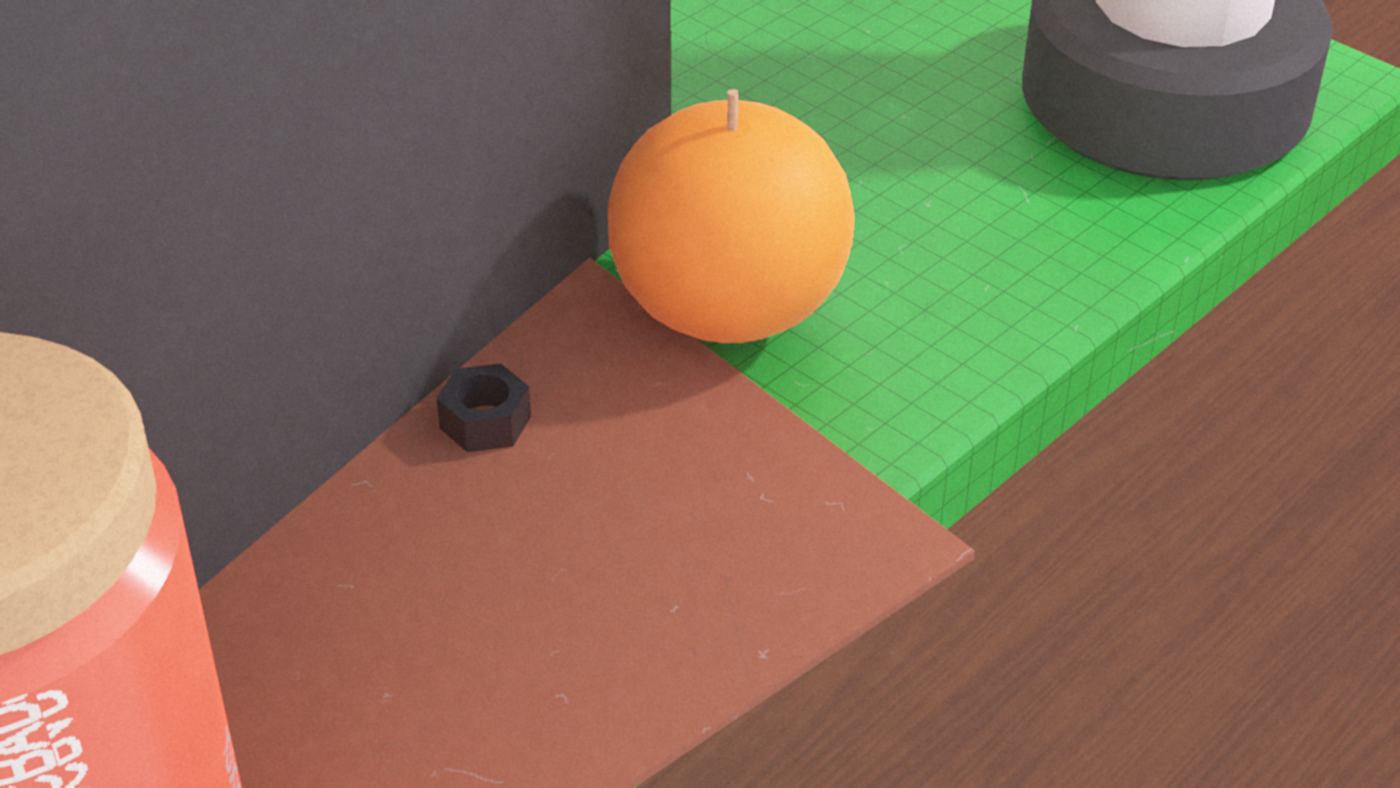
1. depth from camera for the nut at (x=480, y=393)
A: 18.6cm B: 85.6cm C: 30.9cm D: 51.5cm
D
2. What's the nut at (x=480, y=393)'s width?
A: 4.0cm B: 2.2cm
B
